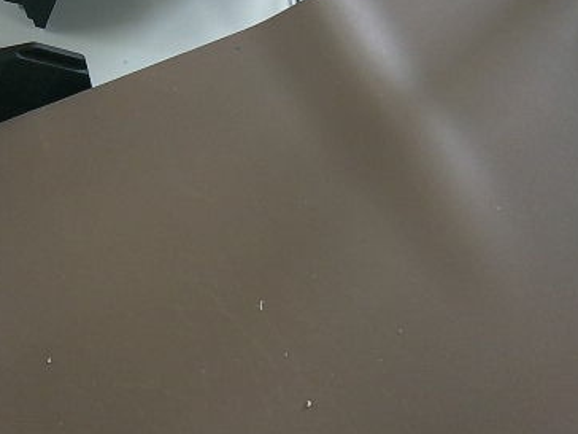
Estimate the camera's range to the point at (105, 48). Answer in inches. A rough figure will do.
27 in.
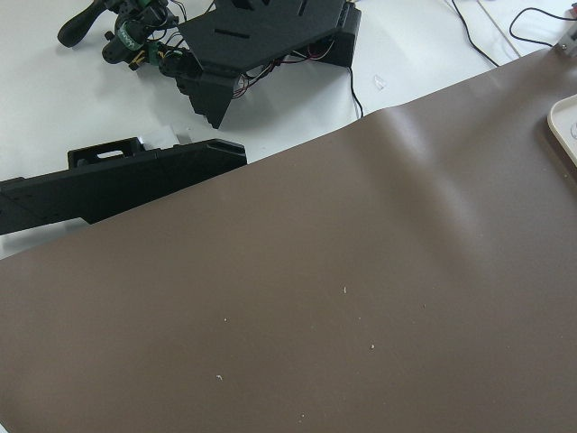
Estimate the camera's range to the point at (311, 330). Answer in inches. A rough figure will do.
19 in.
